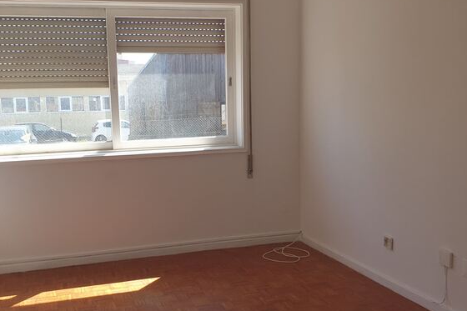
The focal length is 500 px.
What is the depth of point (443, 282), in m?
2.864
